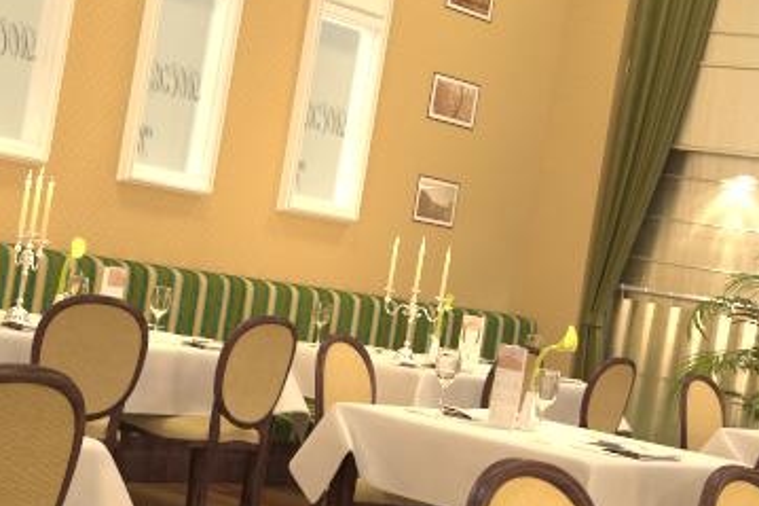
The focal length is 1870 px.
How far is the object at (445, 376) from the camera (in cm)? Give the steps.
Edges: (452, 348), (441, 416)
True size: about 23.0 cm
Size in the image = sqrt((452 - 441)^2 + (416 - 348)^2) = 69 px
Distance = focal length * true size / size in the image = 1870 * 23.0 / 69 = 623.3 cm
